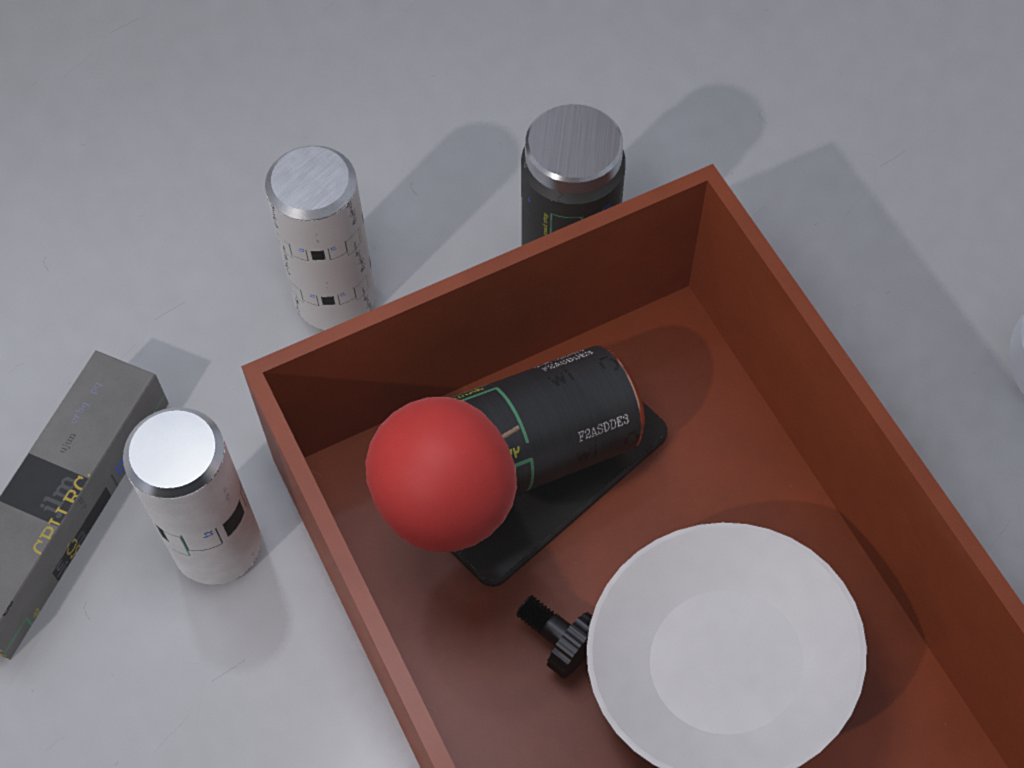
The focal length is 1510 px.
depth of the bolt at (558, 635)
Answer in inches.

33.5 in

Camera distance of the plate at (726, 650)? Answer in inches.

33.1 in

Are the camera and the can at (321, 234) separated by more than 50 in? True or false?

False

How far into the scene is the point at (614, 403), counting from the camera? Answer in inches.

34.2 in

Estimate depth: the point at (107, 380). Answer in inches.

36.2 in

